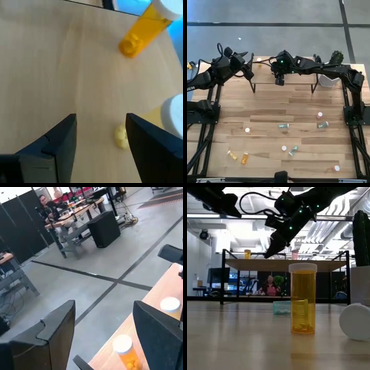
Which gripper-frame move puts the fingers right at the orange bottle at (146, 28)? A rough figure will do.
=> The orange bottle at (146, 28) is 4 cm right, 6 cm up and 6 cm forward.
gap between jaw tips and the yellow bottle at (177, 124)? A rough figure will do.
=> Roughly 4 cm.
